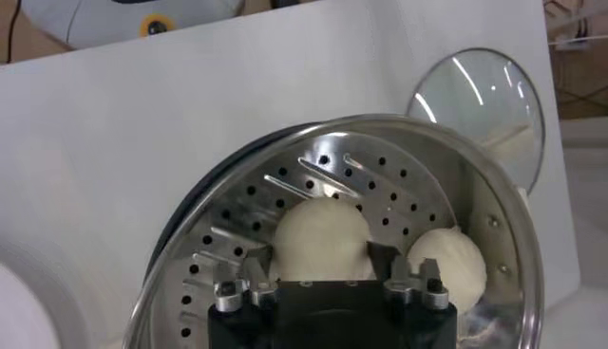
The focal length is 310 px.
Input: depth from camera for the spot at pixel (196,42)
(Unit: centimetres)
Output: Roughly 35.5 cm from the viewpoint.
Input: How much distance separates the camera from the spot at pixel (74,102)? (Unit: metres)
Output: Its depth is about 0.319 m.
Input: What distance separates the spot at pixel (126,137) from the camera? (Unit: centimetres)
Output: I'd say 33.7 cm.
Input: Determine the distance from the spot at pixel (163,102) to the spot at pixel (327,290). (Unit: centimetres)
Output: I'd say 29.0 cm.
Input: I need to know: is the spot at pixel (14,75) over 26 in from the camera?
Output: No
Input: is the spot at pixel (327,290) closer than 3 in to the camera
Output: No
